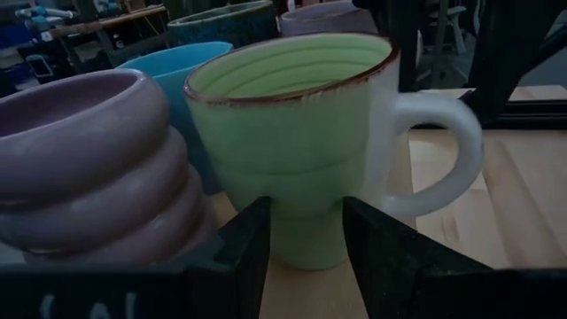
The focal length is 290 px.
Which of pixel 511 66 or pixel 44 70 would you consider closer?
pixel 511 66

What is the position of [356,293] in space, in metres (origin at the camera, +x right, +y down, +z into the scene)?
(0.034, 0.063, 0.136)

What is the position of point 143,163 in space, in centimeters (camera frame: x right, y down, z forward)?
(-5.5, 0.0, 11.1)

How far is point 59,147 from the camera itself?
0.293 ft

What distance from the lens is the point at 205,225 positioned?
0.486 feet

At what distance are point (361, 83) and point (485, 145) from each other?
1.557 feet

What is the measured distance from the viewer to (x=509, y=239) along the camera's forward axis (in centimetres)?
31.3

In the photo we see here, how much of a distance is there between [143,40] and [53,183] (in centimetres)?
417.5

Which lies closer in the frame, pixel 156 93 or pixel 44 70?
pixel 156 93

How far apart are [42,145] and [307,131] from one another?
83mm

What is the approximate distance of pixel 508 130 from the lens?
0.49 metres

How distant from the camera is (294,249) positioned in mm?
140

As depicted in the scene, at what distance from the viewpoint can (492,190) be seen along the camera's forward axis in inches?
14.88

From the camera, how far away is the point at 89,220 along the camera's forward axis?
0.10m

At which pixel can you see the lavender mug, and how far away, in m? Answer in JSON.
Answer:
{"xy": [84, 178], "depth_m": 0.097}

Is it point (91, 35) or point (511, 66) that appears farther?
point (91, 35)

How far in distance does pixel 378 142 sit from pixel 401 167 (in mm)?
113

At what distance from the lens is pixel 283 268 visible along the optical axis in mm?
155
